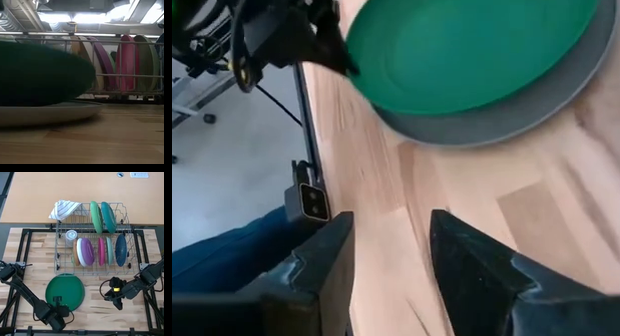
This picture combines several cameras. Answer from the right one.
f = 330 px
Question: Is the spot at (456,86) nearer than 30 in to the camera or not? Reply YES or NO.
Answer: YES

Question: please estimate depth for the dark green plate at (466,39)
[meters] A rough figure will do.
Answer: 0.36

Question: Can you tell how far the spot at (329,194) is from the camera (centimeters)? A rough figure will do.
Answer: 41

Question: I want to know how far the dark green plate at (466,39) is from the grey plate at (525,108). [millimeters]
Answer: 105

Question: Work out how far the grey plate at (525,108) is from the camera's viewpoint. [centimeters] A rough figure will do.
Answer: 31

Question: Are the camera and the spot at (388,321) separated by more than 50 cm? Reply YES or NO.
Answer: NO

